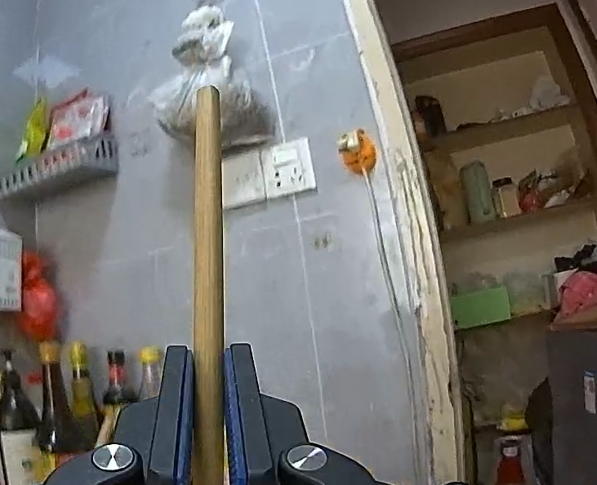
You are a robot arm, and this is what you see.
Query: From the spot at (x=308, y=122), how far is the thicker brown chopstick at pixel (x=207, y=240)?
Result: 69.6cm.
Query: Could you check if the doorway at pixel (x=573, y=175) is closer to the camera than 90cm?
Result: Nope.
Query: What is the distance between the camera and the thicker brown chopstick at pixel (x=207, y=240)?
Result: 15.1cm.
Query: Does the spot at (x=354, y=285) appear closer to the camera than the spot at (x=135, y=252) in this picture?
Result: Yep.
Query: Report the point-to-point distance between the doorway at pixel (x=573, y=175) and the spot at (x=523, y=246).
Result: 37.2cm.
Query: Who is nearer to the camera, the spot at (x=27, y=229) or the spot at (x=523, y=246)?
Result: The spot at (x=27, y=229).
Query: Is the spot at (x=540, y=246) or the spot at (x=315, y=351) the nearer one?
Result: The spot at (x=315, y=351).
